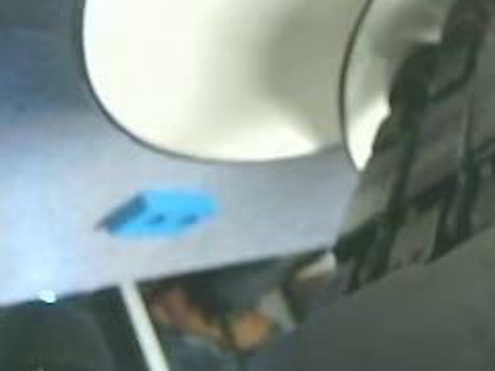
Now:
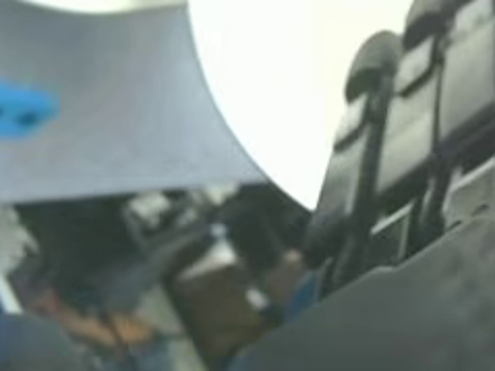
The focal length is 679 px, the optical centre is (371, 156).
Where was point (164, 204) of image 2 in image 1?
hidden
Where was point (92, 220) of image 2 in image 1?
hidden
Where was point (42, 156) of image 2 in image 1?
[197, 240]
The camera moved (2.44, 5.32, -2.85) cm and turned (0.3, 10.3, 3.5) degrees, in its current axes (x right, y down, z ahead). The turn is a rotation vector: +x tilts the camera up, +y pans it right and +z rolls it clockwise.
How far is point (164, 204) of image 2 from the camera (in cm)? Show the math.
Match in image 1: hidden, so can't triangulate
Depth: about 162.1 cm
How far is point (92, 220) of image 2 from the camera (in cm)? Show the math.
Match in image 1: hidden, so can't triangulate
Depth: about 152.8 cm
